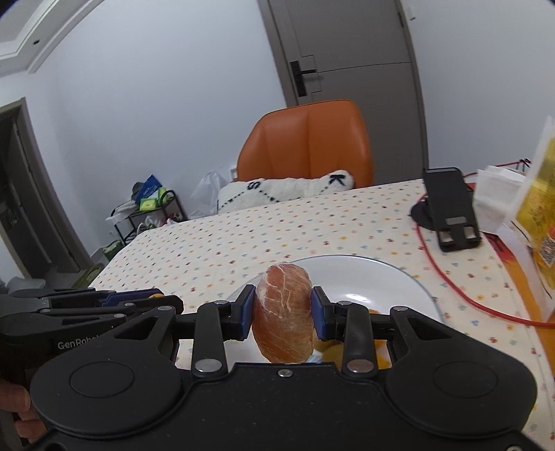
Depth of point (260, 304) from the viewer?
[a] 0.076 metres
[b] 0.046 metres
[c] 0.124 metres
[c]
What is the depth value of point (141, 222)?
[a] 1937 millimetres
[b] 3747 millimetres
[a]
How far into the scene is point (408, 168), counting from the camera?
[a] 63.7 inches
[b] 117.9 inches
[a]
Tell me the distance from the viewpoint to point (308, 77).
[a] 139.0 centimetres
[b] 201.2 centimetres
[a]
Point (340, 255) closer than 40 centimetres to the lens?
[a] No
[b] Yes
[b]
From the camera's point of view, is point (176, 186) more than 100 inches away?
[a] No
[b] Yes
[a]
